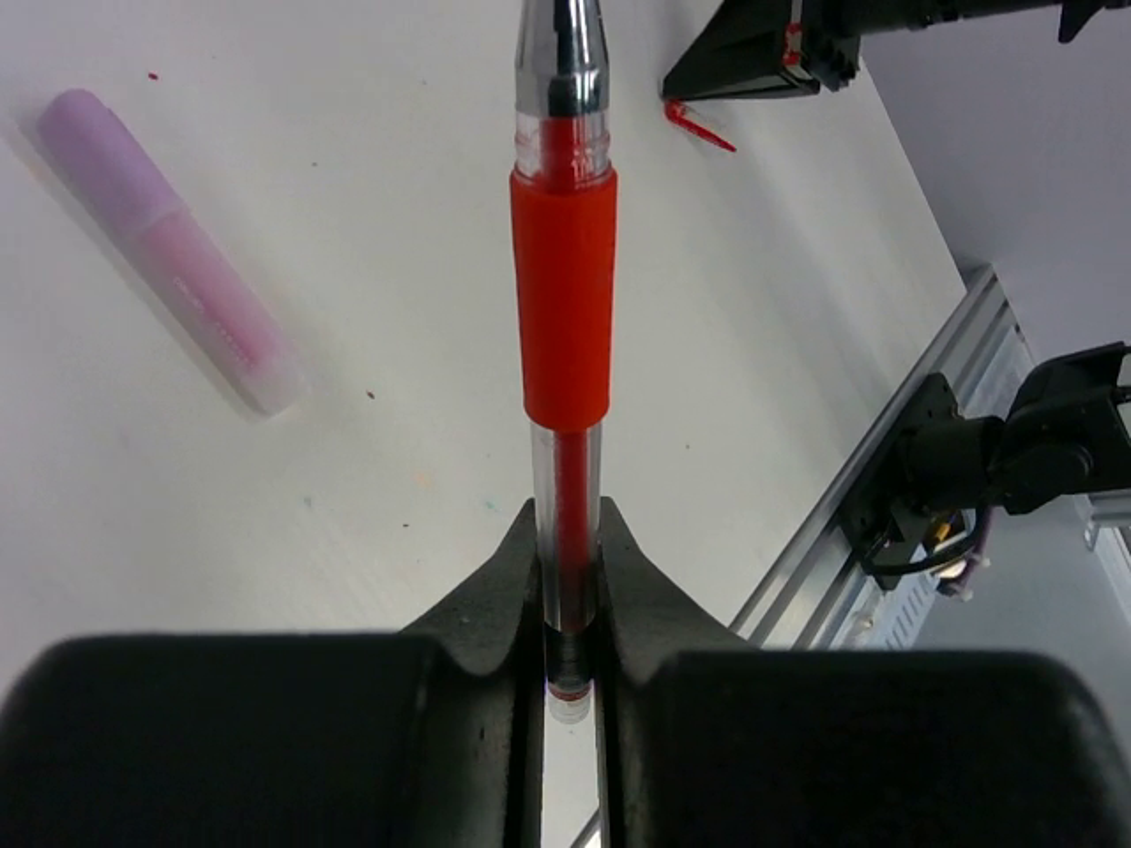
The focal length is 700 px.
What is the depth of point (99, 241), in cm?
22.8
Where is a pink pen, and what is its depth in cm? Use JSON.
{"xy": [92, 145], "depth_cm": 22.0}
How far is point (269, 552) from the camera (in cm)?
24.4
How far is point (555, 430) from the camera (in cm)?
8.3
